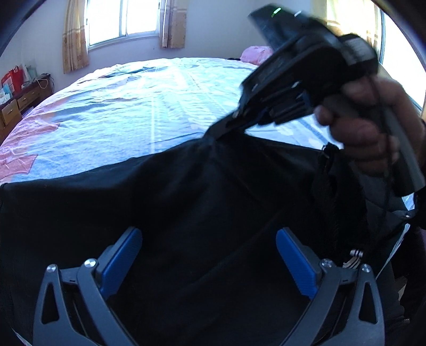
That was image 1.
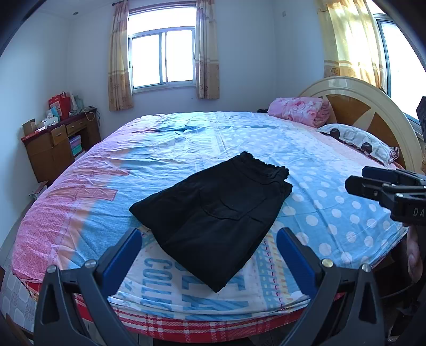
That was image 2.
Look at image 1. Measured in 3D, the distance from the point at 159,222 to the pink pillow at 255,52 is 149 centimeters.
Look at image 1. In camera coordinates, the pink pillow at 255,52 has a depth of 100 centimeters.
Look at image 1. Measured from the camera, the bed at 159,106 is 26 centimeters away.
